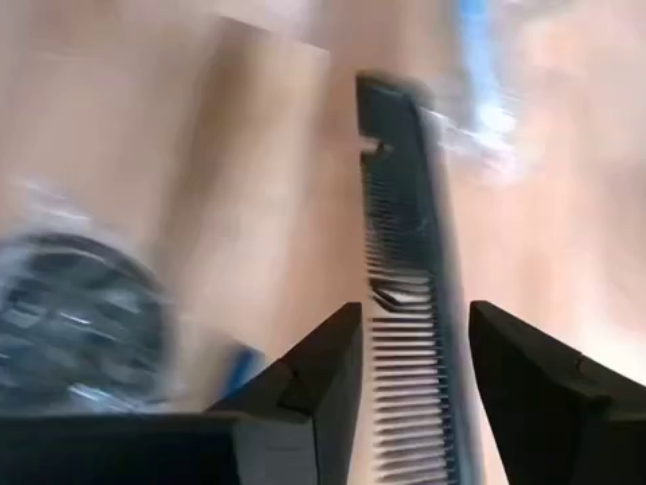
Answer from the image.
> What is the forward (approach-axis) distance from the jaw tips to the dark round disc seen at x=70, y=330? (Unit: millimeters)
15 millimeters
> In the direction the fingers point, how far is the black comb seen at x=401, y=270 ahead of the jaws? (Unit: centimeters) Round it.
6 centimeters
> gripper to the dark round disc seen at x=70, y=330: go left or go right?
left
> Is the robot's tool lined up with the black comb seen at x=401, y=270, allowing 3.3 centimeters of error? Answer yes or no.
yes
